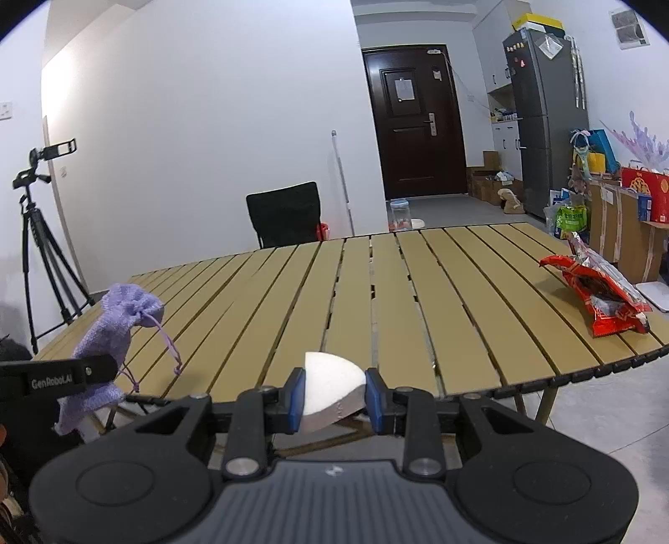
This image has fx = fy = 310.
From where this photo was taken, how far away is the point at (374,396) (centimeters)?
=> 11.2 cm.
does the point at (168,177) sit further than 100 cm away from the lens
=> Yes.
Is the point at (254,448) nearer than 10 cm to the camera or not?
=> Yes.
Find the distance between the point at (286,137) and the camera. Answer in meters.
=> 1.732 m.
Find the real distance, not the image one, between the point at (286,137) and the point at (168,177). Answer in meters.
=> 0.923 m.
